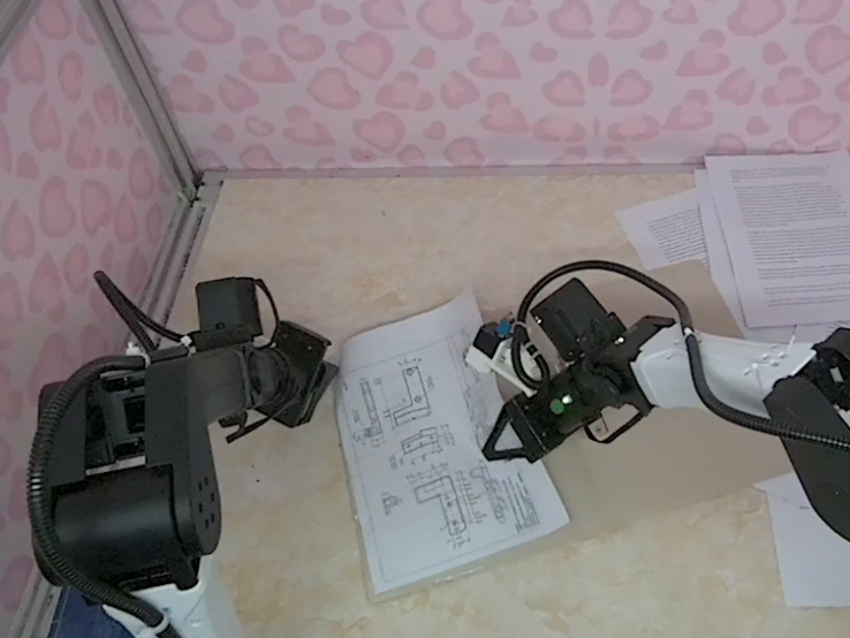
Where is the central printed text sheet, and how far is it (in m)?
(803, 243), 1.151 m
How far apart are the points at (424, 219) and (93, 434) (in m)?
0.661
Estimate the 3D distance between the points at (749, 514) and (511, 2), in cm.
65.6
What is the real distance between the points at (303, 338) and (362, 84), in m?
0.386
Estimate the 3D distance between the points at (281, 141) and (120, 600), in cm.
79.6
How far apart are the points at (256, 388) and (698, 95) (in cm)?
69.4
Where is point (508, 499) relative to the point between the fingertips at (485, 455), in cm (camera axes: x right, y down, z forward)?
2.6, 4.1, -2.2
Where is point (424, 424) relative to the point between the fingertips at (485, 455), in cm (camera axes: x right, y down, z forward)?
-7.2, -2.8, 3.1
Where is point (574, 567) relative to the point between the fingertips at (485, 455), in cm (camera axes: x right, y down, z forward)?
9.6, 9.8, -6.7
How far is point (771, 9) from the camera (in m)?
1.080
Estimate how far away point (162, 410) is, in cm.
53.8
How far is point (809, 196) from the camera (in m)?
1.202
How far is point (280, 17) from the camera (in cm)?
107.6
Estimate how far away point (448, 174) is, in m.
1.248
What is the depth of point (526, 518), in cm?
91.0
